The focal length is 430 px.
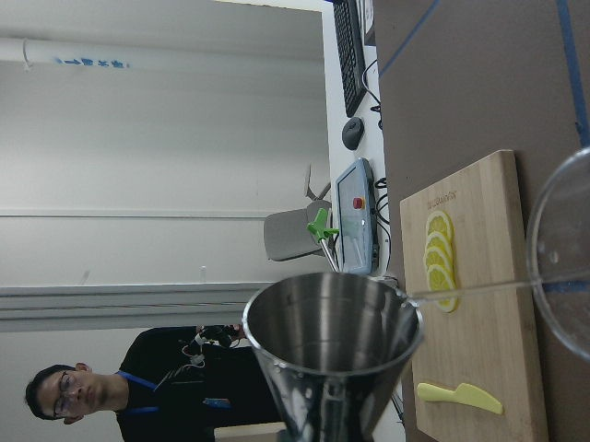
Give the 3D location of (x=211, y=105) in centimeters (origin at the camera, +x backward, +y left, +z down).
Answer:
(-270.4, 52.8, -74.6)

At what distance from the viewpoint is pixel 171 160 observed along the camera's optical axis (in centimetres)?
259.5

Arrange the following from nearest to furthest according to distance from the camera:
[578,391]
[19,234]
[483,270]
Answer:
1. [578,391]
2. [483,270]
3. [19,234]

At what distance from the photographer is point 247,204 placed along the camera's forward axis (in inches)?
103.75

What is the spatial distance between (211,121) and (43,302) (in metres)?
2.236

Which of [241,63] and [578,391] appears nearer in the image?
[578,391]

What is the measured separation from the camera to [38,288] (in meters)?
0.591

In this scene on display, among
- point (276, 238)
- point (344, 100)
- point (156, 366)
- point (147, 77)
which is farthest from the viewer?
point (147, 77)

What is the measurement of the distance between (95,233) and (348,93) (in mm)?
1818

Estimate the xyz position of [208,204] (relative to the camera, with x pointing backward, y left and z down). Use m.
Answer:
(-2.589, 0.522, -0.113)

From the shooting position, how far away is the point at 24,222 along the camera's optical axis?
2.382m

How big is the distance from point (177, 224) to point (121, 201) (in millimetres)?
347

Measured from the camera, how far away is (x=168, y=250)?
98.20 inches

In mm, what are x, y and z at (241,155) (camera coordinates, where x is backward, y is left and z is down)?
(-2686, 334, -429)

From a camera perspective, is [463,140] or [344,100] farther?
[344,100]

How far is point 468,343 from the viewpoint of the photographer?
18.99 inches

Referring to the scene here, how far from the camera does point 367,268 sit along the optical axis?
1.049m

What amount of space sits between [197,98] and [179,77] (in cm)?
17.8

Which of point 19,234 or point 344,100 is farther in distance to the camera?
point 19,234

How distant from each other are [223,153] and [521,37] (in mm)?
2356

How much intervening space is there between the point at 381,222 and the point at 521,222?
0.599 meters

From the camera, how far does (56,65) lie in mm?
2566

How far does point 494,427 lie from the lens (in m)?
0.436
